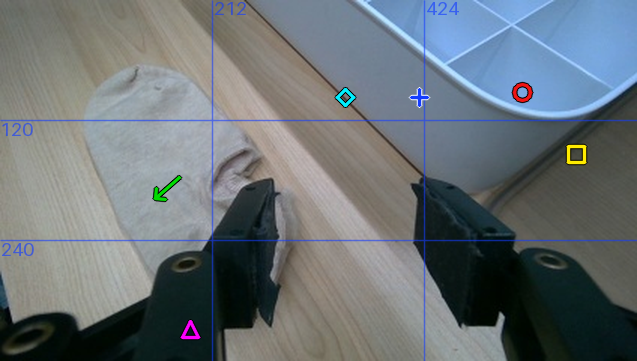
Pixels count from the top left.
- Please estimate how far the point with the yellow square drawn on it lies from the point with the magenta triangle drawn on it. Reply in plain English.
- ~24.0 centimetres
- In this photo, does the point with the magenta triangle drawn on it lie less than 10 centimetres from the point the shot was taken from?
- yes
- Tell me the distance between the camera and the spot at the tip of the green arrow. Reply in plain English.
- That's 18.8 centimetres.
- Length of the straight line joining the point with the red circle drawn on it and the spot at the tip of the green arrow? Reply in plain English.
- ~22.1 centimetres
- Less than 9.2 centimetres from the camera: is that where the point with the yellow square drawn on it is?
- no
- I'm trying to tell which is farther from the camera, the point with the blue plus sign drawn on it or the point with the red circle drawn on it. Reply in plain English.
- I'd go with the point with the red circle drawn on it.
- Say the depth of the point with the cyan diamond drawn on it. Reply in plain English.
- 22.0 centimetres or so.
